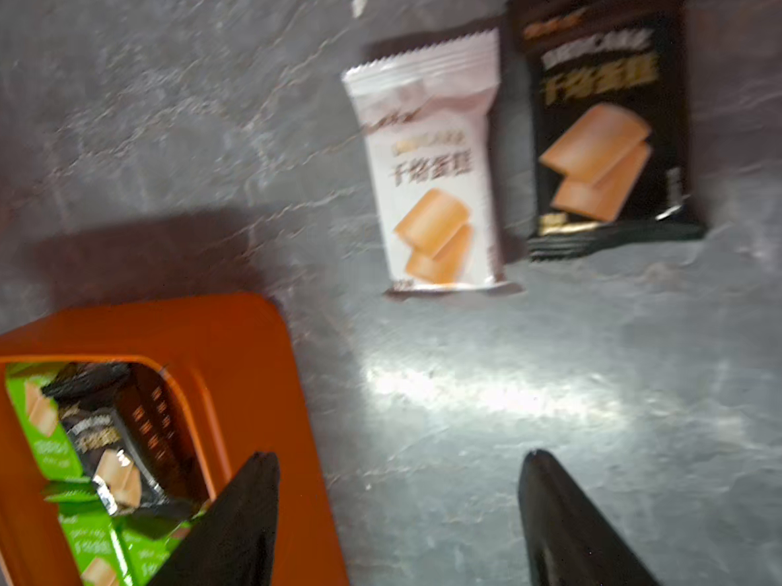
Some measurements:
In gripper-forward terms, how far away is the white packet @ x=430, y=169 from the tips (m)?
Roughly 0.086 m.
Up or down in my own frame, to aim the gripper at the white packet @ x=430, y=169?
You'd move up.
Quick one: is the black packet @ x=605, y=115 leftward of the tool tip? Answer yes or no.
No.
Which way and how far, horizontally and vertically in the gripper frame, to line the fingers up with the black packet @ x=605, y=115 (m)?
You'd move 0.062 m right and 0.057 m up.
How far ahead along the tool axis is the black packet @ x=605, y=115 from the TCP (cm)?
About 7.1 cm.
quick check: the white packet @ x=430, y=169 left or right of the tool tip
For the white packet @ x=430, y=169, it's right.
